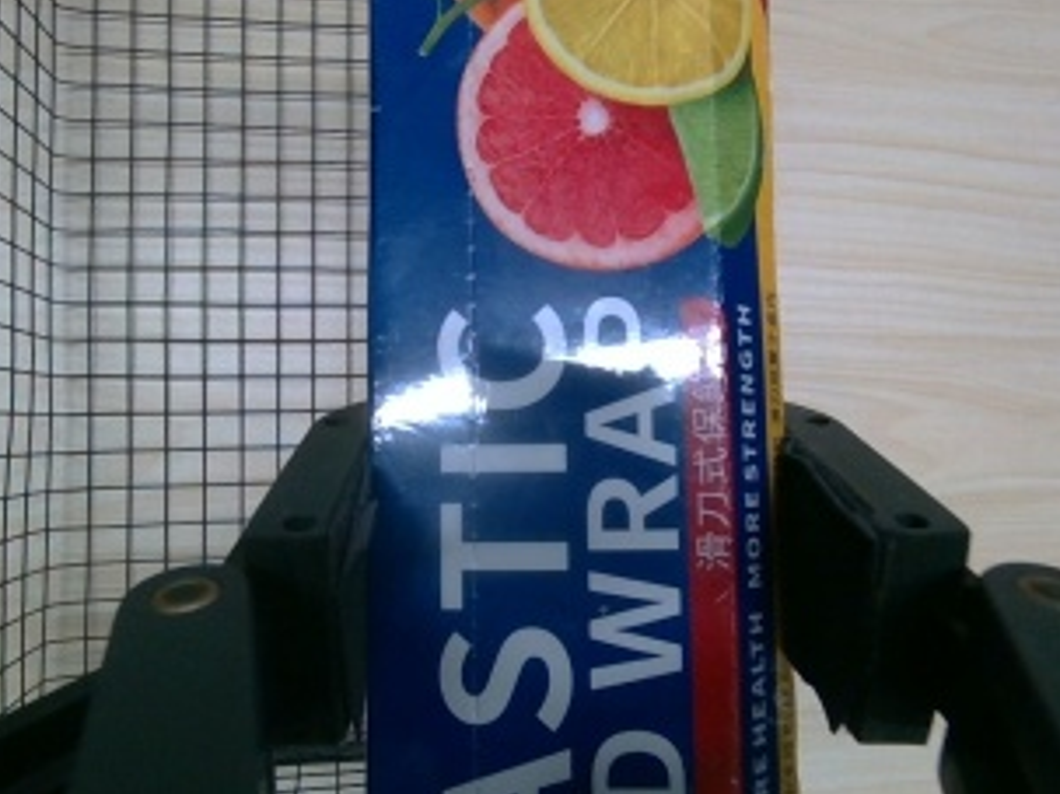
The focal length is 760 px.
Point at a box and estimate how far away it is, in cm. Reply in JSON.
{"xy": [578, 690], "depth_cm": 8.0}
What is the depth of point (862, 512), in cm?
7.4
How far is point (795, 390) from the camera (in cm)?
30.6
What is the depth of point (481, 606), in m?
0.082
